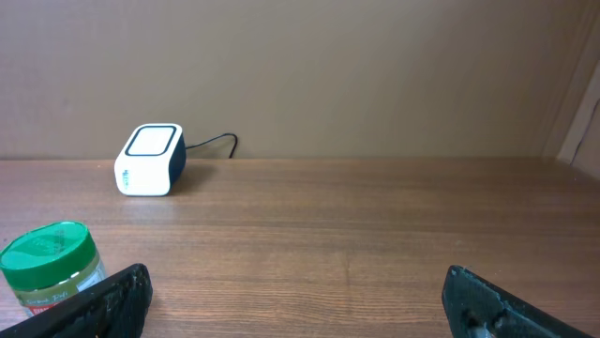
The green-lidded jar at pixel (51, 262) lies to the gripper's left.
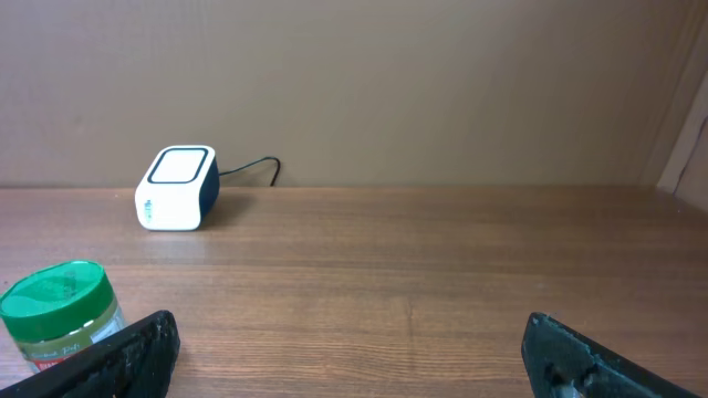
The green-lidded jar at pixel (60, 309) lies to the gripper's left.
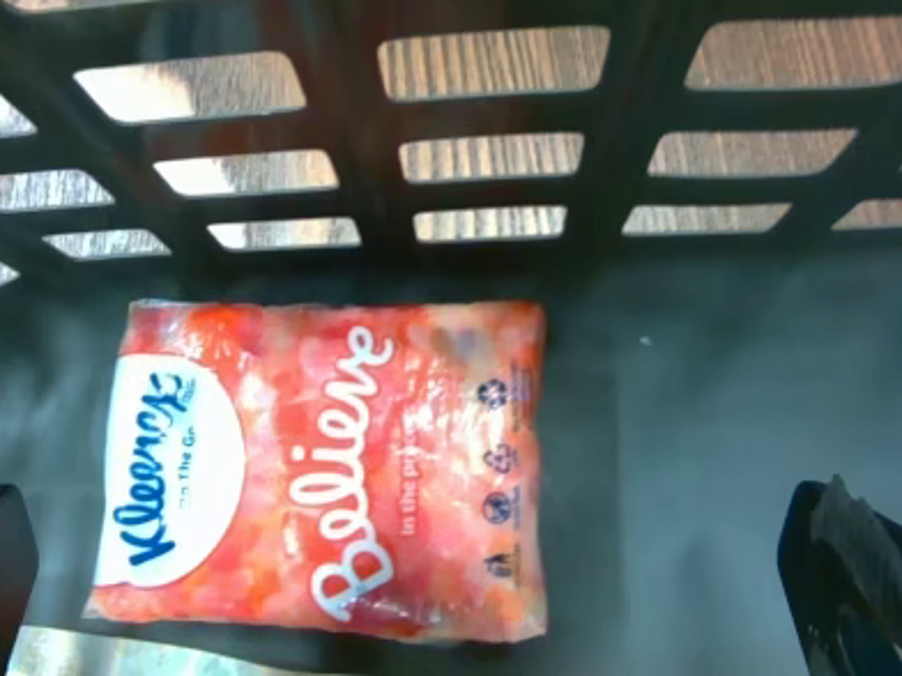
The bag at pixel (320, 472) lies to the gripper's left.
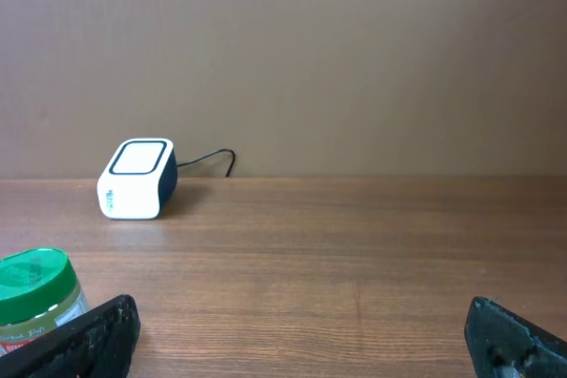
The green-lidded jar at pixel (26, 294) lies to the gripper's left.
